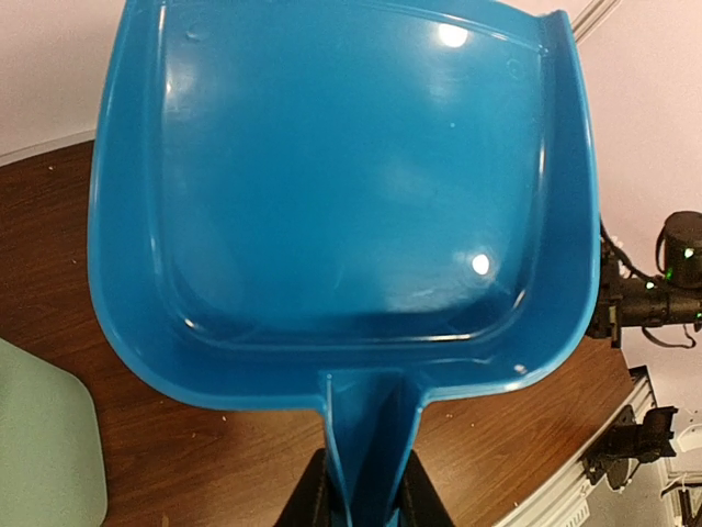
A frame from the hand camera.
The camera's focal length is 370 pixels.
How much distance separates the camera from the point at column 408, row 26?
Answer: 3.4 inches.
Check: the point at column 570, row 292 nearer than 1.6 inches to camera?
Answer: Nope.
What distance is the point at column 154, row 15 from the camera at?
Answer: 2.8 inches.
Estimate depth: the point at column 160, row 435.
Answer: 13.0 inches.
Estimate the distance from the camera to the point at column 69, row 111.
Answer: 14.7 inches.
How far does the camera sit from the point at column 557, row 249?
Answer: 3.5 inches.
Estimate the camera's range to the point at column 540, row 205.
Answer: 3.7 inches.
